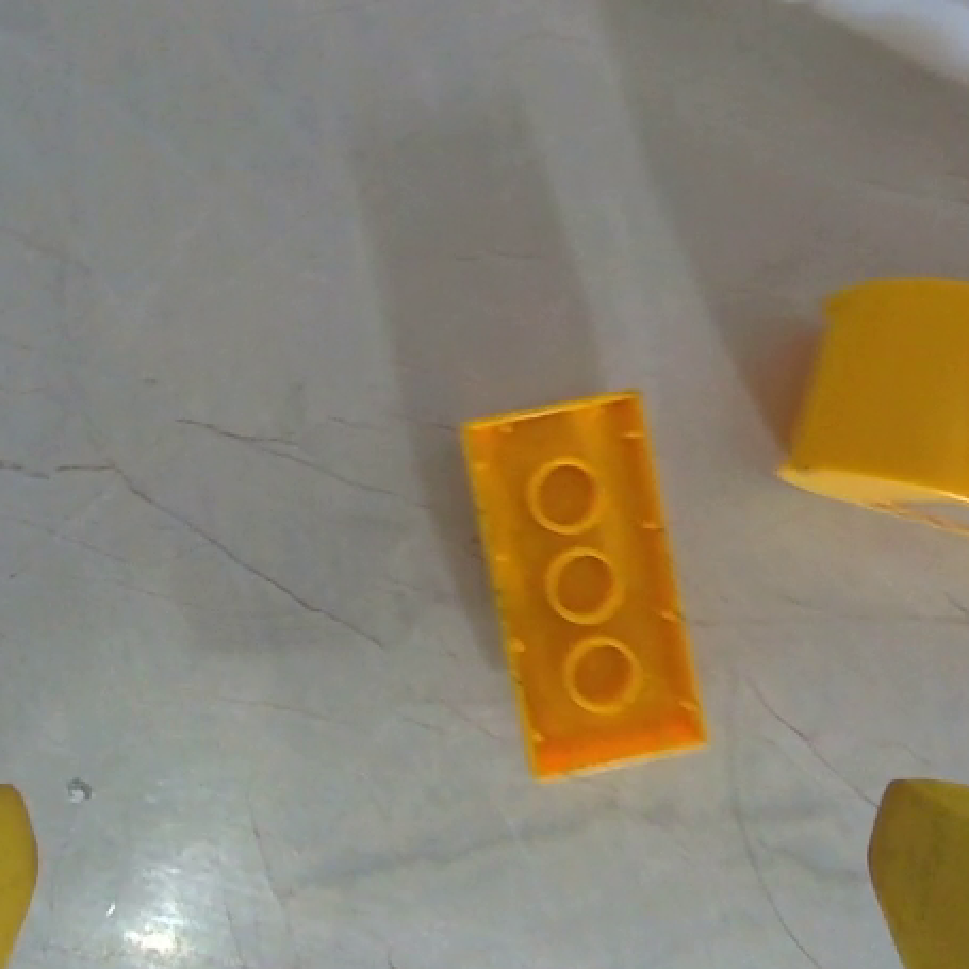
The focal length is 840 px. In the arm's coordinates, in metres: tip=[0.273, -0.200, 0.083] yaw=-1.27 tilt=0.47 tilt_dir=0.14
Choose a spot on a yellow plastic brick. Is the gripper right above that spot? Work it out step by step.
Yellow plastic brick: at (563, 473)
Going straight down, the gripper lands at: (418, 706)
Error right in the image ≈ 0.025 m
Error up in the image ≈ 0.043 m
Image right, in the arm's axes = (cos(yaw), sin(yaw)) = (cos(-1.27), sin(-1.27)) = (0.296, -0.955)
Image up, in the arm's axes = (-sin(yaw), cos(yaw)) = (0.955, 0.296)
Move = error right × image right + error up × image up = 0.025 × (0.296, -0.955) + 0.043 × (0.955, 0.296) = (0.048, -0.011) m
New position = tip + move = (0.273, -0.200) + (0.048, -0.011) = (0.321, -0.211) m
Length of the move = √(0.048² + (-0.011)²) = 0.049 m
Lined up (within 0.02 m)? 0.049 ≥ 0.02, so no
